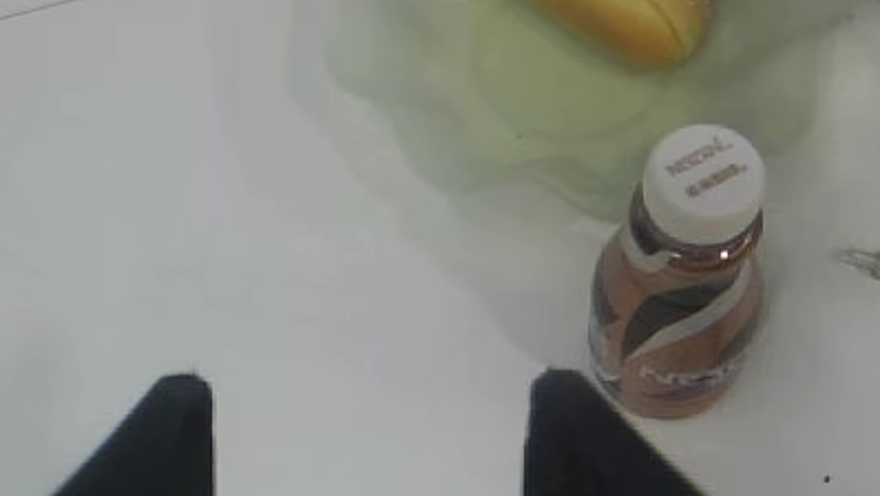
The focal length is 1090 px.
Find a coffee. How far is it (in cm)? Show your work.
Location: (682, 277)
Endpoints: (595, 273), (761, 273)
Apparent size = 761 - 595 = 166 px
True size ≈ 5.3 cm
Depth = focal length * true size / apparent size = 1090 * 5.3 / 166 = 34.8 cm
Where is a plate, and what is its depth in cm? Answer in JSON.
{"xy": [390, 43], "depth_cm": 50.4}
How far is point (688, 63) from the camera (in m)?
0.50
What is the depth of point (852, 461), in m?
0.41
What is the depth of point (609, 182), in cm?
47.1
